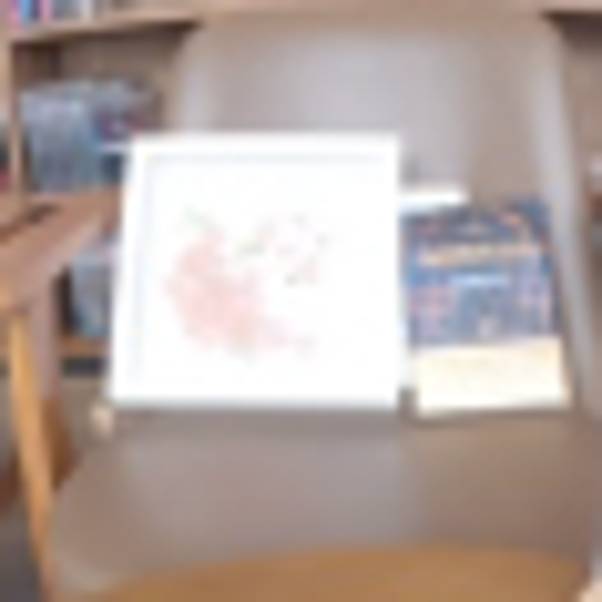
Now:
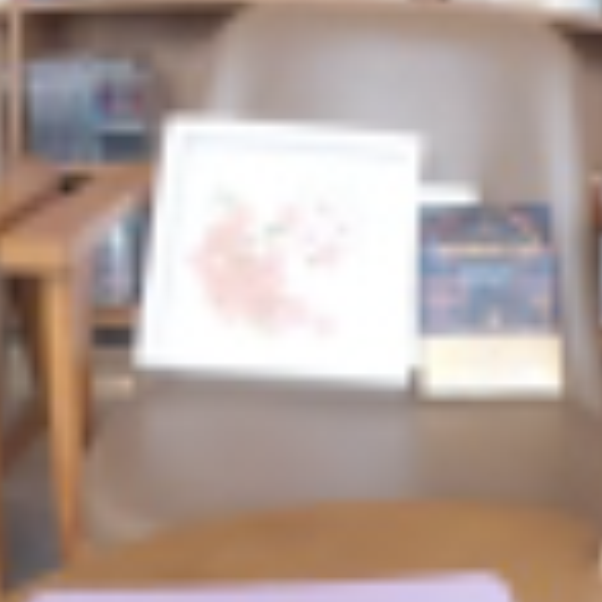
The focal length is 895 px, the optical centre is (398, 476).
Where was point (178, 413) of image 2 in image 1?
[156, 449]
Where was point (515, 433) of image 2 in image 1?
[516, 450]
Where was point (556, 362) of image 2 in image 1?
[557, 368]
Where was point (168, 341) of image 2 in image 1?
[143, 374]
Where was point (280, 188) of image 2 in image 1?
[253, 204]
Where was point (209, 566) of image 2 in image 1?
out of view
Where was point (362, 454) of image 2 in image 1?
[343, 485]
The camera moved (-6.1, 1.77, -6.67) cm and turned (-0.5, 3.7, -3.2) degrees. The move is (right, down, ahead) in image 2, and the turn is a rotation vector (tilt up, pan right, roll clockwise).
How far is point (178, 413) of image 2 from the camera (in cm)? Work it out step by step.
Same point in image 1: (156, 449)
Lens distortion: too large to triangulate
Depth ≈ 85.5 cm
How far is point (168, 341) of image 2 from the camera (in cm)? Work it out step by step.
Same point in image 1: (143, 374)
Lens distortion: too large to triangulate
Depth ≈ 91.4 cm
